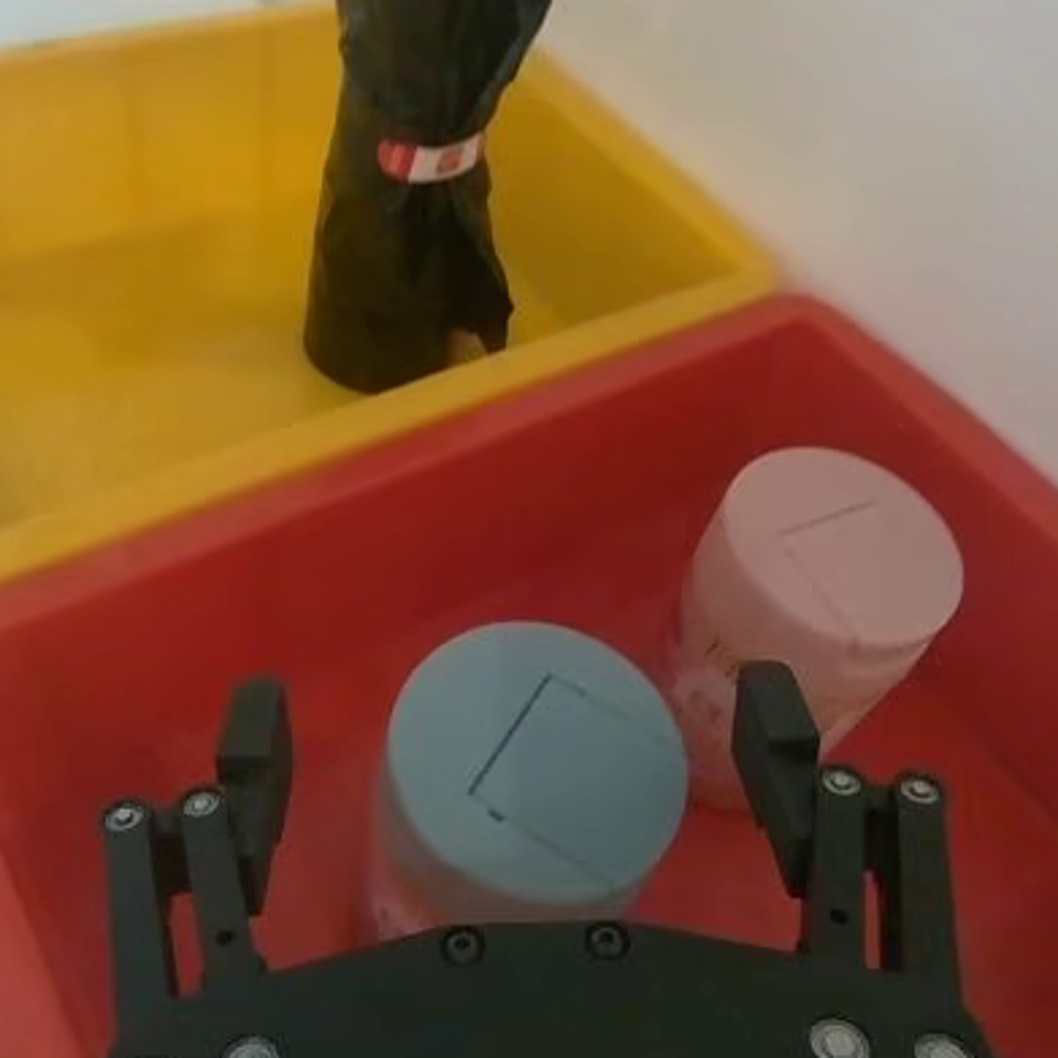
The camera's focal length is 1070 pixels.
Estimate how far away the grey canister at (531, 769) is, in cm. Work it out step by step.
Physical span ≈ 4.8 cm
Edges: (385, 769), (685, 769)
Span in the image = 685 - 385 = 300 px
Distance from the camera = focal length × physical span / span in the image = 1070 × 4.8 / 300 = 17.1 cm
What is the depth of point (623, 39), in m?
0.327
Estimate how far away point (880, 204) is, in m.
0.272
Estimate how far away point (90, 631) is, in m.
0.199
